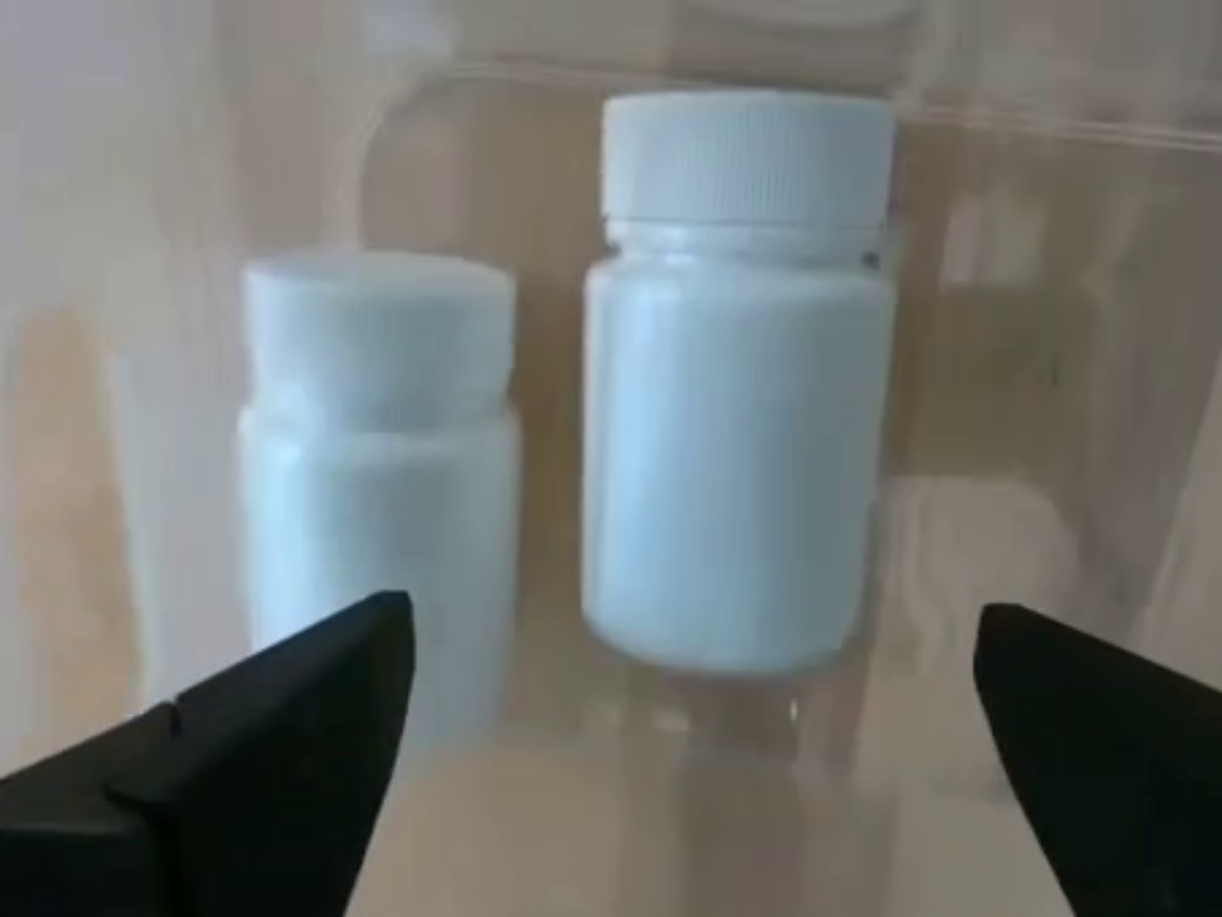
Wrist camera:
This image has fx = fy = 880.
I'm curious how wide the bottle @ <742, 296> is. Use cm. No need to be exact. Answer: 4cm
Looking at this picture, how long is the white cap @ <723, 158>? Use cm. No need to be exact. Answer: 3cm
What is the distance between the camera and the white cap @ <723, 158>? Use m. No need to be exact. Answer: 0.09m
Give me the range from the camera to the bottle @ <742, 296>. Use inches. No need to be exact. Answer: 4in
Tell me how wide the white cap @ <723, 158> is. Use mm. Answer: 14mm
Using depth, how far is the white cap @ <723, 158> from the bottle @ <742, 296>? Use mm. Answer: 15mm
